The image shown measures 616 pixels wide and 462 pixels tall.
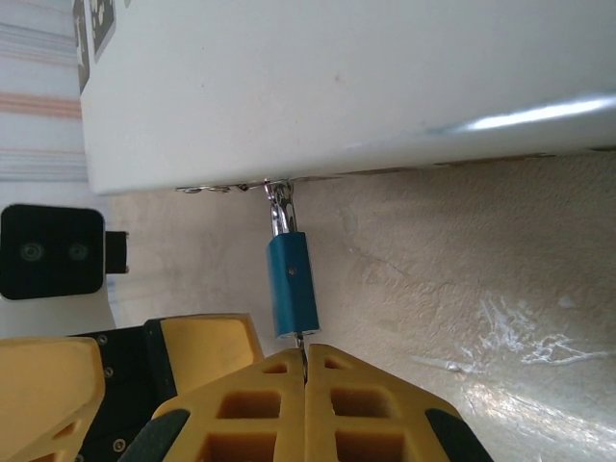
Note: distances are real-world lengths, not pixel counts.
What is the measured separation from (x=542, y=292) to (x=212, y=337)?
4.42 inches

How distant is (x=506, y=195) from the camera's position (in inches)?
4.21

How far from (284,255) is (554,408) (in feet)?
0.275

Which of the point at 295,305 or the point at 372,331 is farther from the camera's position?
the point at 372,331

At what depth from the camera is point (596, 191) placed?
9.0 cm

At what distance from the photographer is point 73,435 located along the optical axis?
3.75 inches

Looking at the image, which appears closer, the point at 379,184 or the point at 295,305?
the point at 295,305

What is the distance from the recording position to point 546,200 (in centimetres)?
9.9

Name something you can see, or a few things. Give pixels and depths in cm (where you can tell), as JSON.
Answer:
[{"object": "white box", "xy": [337, 87]}, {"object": "small padlock", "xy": [292, 284], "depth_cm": 9.1}, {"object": "thin key", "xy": [299, 340]}]

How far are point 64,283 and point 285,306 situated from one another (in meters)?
0.133

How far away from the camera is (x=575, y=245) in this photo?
0.094 metres

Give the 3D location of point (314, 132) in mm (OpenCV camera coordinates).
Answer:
(1, -16, 63)

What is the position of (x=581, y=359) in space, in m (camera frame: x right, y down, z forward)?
(0.070, 0.033, 0.095)

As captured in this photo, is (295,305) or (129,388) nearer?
(295,305)

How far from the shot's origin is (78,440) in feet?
0.320

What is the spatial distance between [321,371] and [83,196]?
2.234 feet

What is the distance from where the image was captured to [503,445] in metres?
0.113

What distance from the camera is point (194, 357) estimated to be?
154 millimetres
